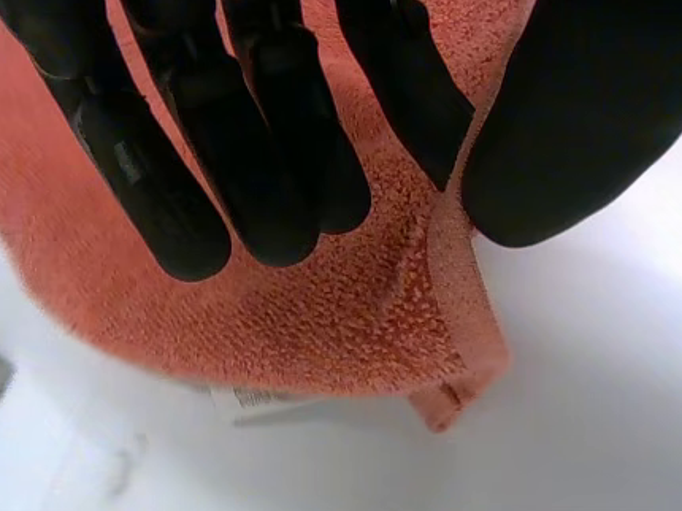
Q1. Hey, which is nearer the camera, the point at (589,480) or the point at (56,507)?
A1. Between the point at (589,480) and the point at (56,507), the lens is nearest to the point at (589,480).

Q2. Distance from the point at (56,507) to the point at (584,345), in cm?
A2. Measured point to point, the point at (584,345) and the point at (56,507) are 20.1 cm apart.

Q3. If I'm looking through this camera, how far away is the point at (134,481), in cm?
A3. The distance between the lens and the point at (134,481) is 22.8 cm.

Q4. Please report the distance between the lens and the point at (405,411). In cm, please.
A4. Relative to the camera, the point at (405,411) sits at a depth of 20.6 cm.

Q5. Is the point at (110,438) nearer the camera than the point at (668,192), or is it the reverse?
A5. In the depth comparison of the point at (110,438) and the point at (668,192), the closer one is the point at (668,192).

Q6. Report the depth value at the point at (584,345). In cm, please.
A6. In this image, the depth of the point at (584,345) is roughly 19.3 cm.

